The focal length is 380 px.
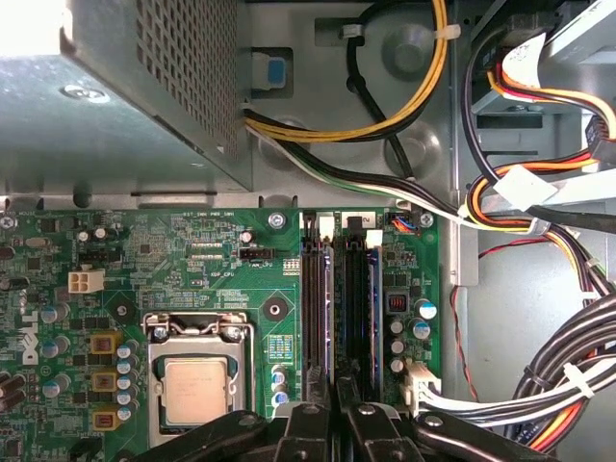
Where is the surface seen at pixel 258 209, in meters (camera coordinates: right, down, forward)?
(-0.023, -0.013, 0.186)

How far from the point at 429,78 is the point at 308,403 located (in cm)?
12.2

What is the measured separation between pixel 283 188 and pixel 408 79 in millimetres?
85

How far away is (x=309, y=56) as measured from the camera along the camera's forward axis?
0.643 ft

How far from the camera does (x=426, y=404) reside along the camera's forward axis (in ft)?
0.522

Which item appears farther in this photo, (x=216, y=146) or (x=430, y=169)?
(x=430, y=169)

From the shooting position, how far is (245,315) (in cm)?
18.5

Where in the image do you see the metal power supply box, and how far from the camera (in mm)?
(125, 95), 60 mm

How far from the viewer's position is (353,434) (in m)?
0.091

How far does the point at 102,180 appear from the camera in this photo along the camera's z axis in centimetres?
15.2

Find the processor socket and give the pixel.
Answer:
(196, 372)

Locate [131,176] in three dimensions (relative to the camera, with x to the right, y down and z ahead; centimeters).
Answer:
(-6.6, -2.2, 14.3)

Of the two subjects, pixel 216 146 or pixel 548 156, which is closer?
pixel 216 146

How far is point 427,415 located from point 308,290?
8.5 cm

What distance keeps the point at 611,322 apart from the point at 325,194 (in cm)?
12.5

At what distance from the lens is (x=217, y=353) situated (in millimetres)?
181

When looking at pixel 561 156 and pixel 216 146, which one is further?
pixel 561 156

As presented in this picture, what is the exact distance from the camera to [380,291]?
16.6 cm

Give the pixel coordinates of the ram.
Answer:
(327, 288)

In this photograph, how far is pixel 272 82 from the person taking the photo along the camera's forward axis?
0.195 metres
